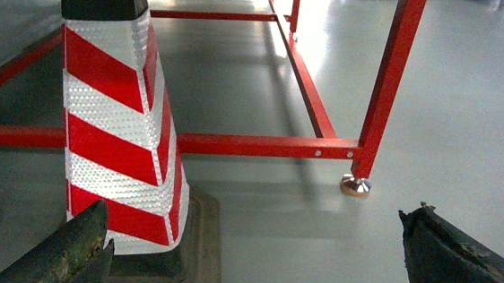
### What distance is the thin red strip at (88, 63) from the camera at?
19.7 inches

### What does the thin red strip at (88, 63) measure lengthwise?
4.6 inches

